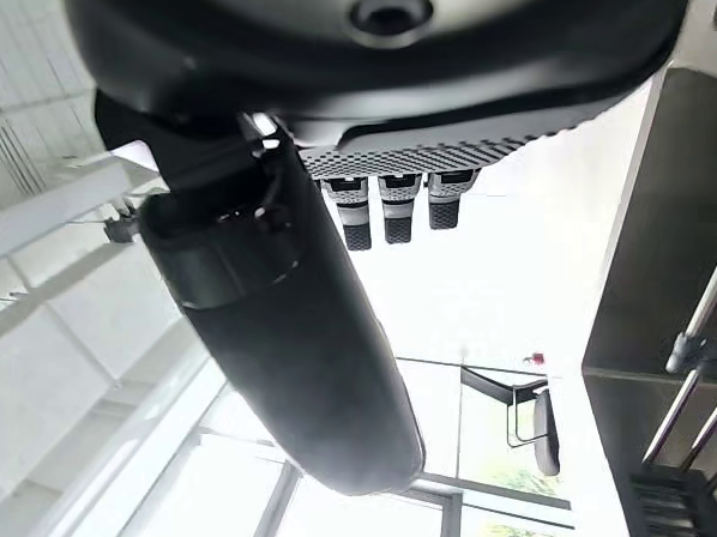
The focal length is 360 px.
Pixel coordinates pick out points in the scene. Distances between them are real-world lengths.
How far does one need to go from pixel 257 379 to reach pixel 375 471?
50 mm

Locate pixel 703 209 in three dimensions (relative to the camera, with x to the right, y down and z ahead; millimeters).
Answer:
(326, -56, 344)

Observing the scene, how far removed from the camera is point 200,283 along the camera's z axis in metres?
0.061

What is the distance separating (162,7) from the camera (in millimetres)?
39

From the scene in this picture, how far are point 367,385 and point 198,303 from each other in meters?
0.042

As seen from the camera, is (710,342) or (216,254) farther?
(710,342)

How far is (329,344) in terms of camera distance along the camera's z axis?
0.070 meters

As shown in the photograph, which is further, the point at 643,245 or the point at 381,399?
the point at 643,245

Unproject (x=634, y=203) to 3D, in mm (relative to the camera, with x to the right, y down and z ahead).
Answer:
(277, -66, 367)

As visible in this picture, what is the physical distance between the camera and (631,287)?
0.418 metres

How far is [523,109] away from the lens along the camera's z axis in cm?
5.1

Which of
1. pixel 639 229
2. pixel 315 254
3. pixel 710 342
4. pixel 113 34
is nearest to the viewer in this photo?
pixel 113 34

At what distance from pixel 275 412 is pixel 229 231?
0.045 m

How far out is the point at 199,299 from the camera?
0.063 meters

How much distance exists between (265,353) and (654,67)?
74mm

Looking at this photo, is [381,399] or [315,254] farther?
[381,399]

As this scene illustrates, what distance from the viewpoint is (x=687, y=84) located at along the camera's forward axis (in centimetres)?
29.1

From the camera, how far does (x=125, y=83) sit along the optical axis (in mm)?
46

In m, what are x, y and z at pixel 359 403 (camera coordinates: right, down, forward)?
(0.000, 0.032, 0.084)

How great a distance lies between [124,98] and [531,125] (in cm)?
5.9

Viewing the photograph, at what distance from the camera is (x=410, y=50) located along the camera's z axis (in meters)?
0.044

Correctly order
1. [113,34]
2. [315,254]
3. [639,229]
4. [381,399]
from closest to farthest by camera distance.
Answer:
[113,34]
[315,254]
[381,399]
[639,229]

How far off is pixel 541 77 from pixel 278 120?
0.036 m
